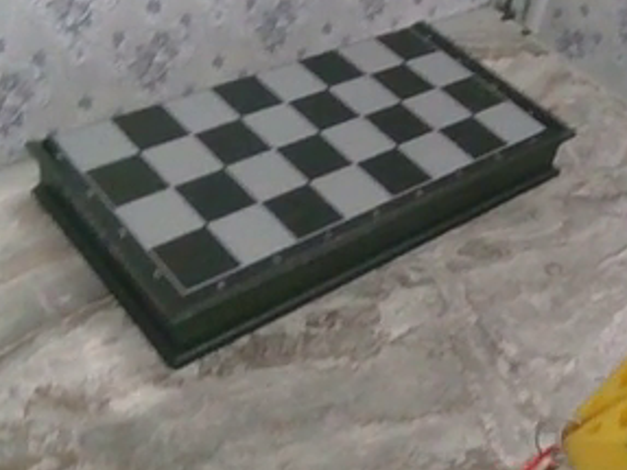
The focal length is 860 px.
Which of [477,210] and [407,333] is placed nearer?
[407,333]

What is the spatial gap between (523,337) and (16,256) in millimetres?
326

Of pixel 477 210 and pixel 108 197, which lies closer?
pixel 108 197

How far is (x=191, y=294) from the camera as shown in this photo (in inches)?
19.35

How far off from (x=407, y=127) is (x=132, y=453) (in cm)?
30.6

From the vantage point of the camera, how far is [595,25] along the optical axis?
863 mm

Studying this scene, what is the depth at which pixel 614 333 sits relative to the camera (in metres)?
0.562

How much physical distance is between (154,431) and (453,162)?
279 mm

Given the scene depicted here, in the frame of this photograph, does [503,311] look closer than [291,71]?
Yes

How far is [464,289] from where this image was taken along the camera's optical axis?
576 mm

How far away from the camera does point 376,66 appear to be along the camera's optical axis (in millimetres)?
685

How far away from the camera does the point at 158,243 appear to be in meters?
0.518

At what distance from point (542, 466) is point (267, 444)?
0.510 ft

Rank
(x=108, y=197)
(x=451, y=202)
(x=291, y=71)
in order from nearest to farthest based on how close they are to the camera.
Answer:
(x=108, y=197)
(x=451, y=202)
(x=291, y=71)

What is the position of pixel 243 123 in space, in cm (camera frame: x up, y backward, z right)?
(7.8, -61.1, -4.8)

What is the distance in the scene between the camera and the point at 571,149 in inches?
27.89

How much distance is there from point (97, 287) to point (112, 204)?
0.052 meters

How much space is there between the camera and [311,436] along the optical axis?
481 millimetres

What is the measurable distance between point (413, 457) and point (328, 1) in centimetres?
42.8

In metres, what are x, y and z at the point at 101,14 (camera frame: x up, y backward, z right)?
(0.153, -0.610, -0.146)

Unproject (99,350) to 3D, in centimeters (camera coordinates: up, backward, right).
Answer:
(-6.7, -50.7, -12.3)

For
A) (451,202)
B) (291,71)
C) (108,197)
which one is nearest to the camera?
(108,197)

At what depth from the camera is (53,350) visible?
0.504 m
